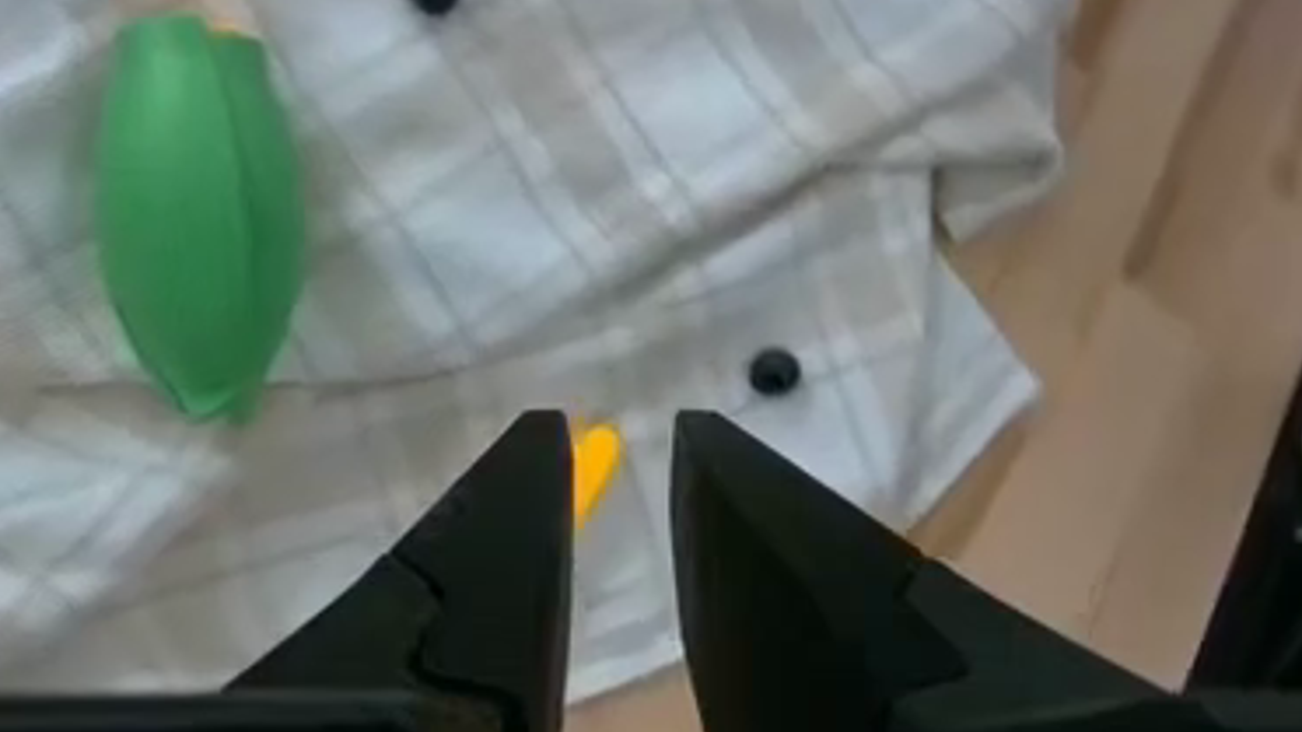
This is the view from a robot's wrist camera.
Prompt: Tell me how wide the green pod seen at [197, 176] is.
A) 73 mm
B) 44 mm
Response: B

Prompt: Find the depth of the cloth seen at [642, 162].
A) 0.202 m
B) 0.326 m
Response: B

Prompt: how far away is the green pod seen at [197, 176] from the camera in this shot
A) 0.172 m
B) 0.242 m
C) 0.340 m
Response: B

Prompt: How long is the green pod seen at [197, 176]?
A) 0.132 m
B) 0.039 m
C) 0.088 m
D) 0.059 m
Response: C

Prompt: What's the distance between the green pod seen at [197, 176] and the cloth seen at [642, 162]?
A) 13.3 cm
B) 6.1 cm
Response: A

